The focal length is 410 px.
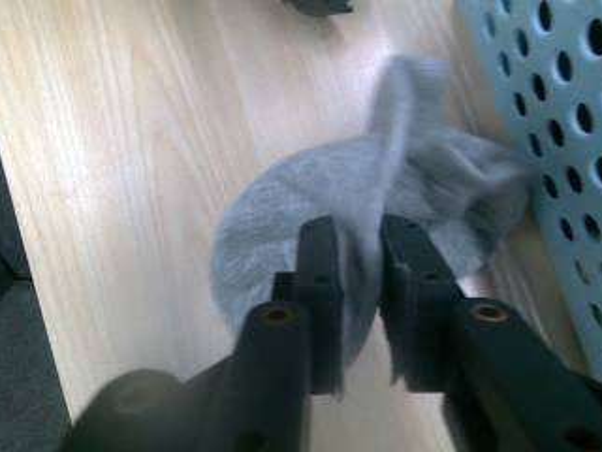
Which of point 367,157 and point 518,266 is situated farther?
point 518,266

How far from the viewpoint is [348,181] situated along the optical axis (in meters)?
0.116

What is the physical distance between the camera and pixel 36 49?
0.604 feet

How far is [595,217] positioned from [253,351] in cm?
10.6

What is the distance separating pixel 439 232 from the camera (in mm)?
141

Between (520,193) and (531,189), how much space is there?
12 mm

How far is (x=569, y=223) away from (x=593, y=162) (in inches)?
1.14

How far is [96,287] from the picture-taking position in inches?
6.92

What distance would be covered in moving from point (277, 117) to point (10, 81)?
0.395 feet

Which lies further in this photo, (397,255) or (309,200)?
(309,200)

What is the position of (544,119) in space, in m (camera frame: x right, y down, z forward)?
(0.076, -0.033, 0.122)

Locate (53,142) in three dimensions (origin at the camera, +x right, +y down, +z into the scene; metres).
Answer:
(-0.107, -0.036, 0.181)

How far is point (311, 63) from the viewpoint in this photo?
0.553 ft

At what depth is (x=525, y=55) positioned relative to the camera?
12.6 centimetres

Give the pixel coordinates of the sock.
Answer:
(300, 217)

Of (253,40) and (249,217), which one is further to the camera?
(253,40)

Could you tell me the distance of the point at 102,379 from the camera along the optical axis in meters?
0.174

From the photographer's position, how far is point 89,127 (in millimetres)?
179
